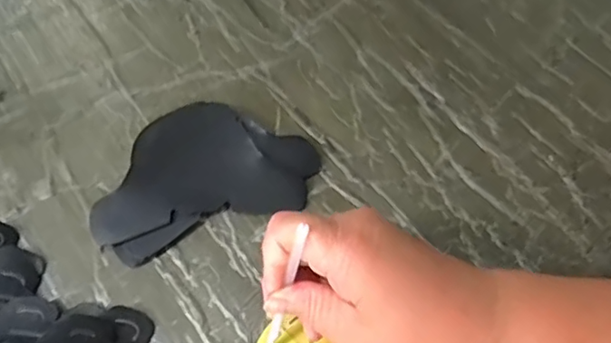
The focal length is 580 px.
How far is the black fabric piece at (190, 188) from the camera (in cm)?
38.8
